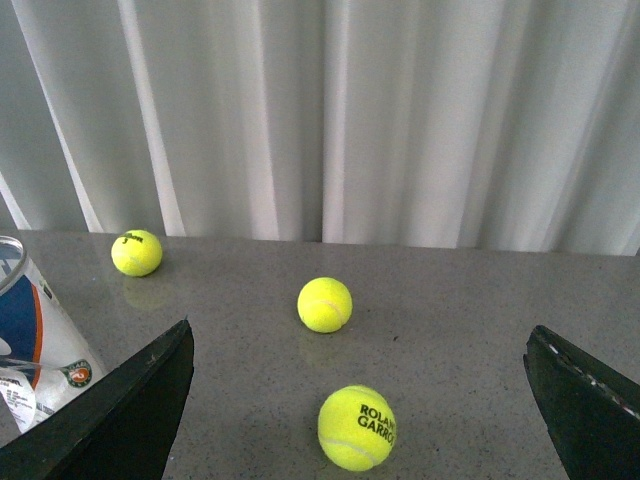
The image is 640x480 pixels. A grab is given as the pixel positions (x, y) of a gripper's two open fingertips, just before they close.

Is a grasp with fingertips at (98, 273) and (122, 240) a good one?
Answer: No

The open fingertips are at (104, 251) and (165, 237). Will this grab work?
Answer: No

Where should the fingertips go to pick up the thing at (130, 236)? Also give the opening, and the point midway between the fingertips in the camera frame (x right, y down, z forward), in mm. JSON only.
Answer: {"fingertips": [[104, 258], [167, 245]], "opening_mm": 88, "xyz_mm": [-272, 10, 590]}

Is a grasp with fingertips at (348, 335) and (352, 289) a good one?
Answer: No

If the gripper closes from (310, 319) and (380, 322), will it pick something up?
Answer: No

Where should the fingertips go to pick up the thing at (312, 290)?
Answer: [[289, 306], [359, 311]]

